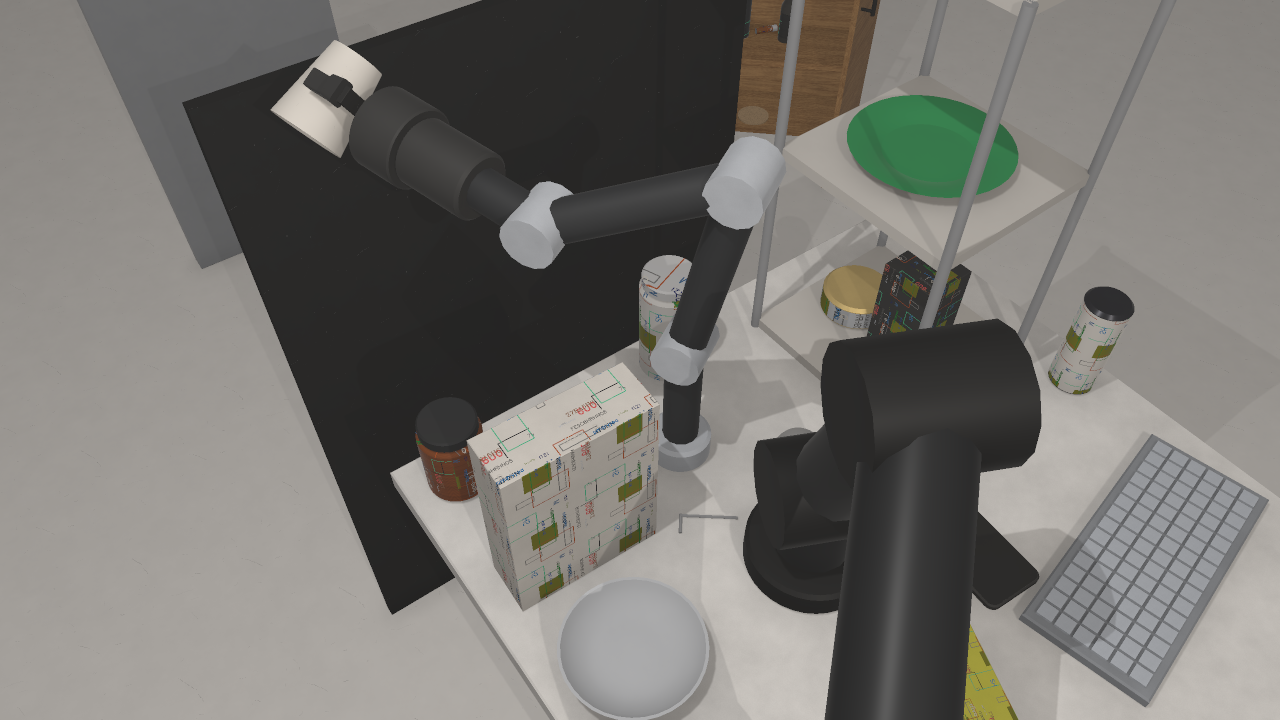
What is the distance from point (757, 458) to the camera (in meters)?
0.938

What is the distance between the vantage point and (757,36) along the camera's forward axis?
9.388 ft

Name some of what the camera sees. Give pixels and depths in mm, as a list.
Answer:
- plate (928,145): 1023 mm
- bowl (633,648): 946 mm

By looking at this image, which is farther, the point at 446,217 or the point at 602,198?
the point at 446,217

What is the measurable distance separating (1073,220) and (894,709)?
67.9cm

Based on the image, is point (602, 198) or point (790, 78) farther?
point (790, 78)

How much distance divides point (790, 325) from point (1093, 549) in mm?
421

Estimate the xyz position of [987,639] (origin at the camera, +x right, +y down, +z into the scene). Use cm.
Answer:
(33.9, 27.3, 95.8)

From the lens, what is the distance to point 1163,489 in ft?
3.454

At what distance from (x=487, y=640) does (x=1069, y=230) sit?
1317mm

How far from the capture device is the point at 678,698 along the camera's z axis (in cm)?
89.7

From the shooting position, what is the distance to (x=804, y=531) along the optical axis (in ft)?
2.878

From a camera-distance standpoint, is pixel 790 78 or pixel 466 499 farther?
pixel 466 499

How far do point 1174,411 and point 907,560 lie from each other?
1.996 meters

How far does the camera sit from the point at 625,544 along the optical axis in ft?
3.311

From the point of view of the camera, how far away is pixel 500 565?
0.970 m

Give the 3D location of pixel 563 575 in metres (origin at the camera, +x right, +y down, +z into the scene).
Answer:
(-0.076, 0.214, 0.974)

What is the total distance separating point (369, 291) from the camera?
1362mm
